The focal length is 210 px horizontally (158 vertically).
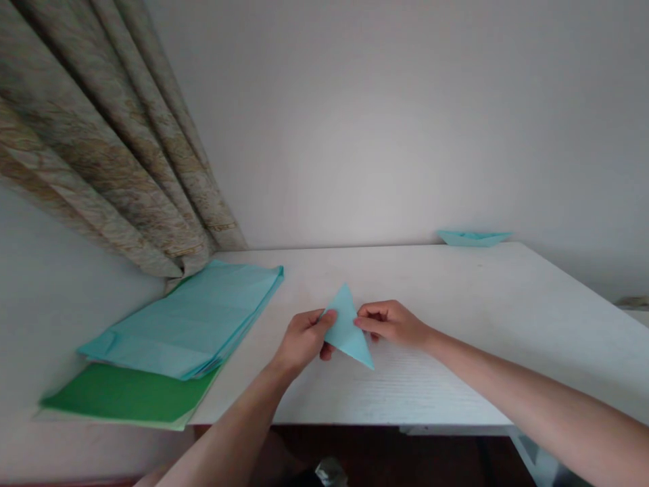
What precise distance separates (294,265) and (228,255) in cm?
22.0

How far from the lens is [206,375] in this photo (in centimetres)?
33.4

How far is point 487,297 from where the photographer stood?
383 mm

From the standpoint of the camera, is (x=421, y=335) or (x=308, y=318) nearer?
(x=421, y=335)

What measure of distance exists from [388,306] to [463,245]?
0.419 m

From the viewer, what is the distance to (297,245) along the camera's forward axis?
642 mm

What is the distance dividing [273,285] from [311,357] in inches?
9.54

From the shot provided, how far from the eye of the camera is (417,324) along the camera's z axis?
284mm

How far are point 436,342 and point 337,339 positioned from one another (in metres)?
0.132

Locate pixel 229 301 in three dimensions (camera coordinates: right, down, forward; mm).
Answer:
(-191, 154, 458)

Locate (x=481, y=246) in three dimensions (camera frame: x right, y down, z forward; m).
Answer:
(0.453, 0.013, 0.558)

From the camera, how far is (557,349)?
28.8 cm

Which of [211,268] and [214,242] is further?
[214,242]

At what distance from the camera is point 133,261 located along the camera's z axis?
402mm

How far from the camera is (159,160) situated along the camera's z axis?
13.72 inches

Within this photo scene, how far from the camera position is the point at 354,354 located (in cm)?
28.8

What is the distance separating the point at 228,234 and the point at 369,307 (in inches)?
18.19

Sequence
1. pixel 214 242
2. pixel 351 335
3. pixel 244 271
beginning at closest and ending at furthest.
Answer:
pixel 351 335, pixel 244 271, pixel 214 242

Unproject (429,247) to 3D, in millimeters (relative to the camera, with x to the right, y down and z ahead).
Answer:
(308, 17, 581)

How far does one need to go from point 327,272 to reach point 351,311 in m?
0.210

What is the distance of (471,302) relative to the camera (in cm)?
38.0

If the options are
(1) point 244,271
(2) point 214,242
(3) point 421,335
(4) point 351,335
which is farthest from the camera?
(2) point 214,242
